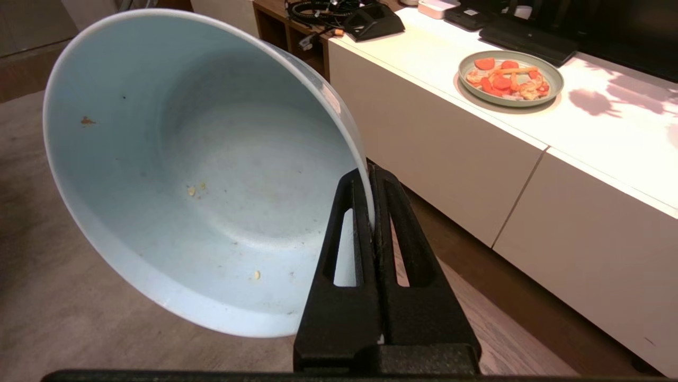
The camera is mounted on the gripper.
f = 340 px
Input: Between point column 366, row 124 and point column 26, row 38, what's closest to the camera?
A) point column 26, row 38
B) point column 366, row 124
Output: B
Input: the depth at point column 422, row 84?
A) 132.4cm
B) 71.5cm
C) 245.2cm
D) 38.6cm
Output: B
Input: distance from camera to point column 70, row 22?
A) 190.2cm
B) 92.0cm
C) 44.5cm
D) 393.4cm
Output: A
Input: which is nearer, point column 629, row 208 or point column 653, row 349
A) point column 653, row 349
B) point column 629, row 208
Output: B
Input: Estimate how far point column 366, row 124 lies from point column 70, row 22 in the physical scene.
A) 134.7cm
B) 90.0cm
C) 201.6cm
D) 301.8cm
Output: C
